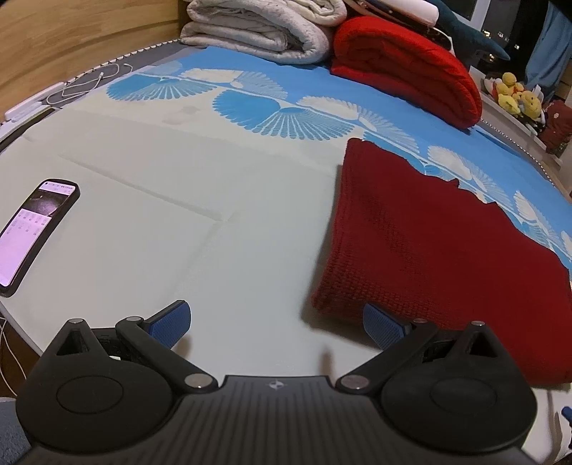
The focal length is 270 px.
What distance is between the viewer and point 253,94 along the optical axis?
530mm

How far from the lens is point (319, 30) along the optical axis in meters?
0.70

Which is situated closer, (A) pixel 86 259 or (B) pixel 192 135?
(A) pixel 86 259

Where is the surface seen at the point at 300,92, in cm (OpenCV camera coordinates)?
(5.2, -36.1, 59.1)

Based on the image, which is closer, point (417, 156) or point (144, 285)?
point (144, 285)

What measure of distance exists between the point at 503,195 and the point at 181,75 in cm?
90.8

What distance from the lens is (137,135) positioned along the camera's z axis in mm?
363

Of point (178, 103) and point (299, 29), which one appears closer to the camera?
point (178, 103)

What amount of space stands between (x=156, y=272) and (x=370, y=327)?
0.621 feet

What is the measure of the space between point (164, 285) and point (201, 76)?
1.905 feet

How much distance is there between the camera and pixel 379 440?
39 millimetres

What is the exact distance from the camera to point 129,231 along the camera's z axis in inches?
9.76

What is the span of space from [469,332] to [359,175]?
9.76 inches

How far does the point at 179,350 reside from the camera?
18.6cm

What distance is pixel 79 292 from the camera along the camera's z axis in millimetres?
193

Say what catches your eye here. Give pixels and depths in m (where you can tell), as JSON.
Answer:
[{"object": "folded grey-white quilt", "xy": [257, 32], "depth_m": 0.738}, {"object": "black smartphone", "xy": [34, 233]}, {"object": "dark red knitted garment", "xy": [446, 258]}, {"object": "folded bright red blanket", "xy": [408, 68], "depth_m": 0.683}]

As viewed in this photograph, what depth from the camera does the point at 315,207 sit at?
0.32 m

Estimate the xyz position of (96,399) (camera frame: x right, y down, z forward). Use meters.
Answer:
(-0.043, 0.038, 0.043)
